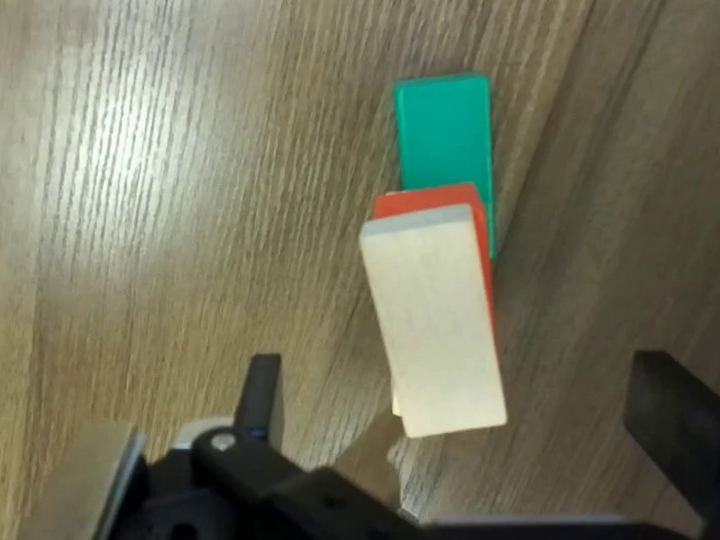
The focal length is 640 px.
### Teleop here, how wide is the pale rectangular block at (421,252) so I can set the jaws, in centimetres?
2.9

### Camera distance of the green block at (440,102), in centimetres?
20.5

